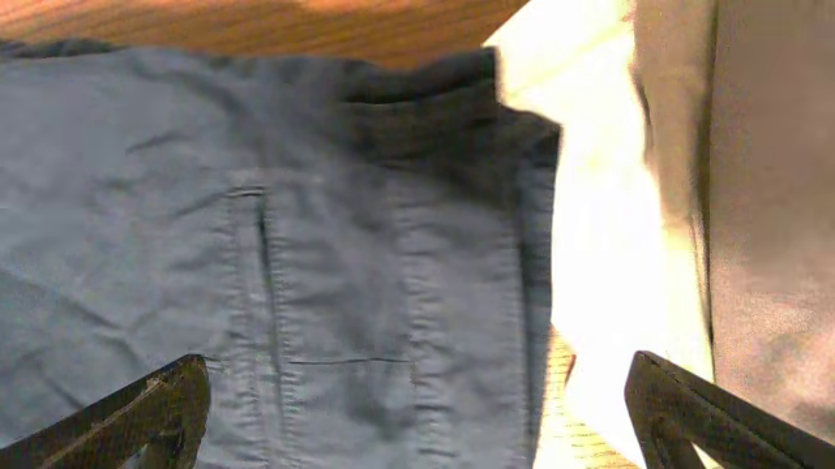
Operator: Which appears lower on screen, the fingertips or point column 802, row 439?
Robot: point column 802, row 439
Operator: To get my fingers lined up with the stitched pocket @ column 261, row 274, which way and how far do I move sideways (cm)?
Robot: left by 7.3 cm
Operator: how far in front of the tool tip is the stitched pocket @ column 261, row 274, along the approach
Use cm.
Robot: 10.3 cm
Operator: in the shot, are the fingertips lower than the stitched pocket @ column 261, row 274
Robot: yes
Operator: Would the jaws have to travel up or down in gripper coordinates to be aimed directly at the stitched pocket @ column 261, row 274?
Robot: down
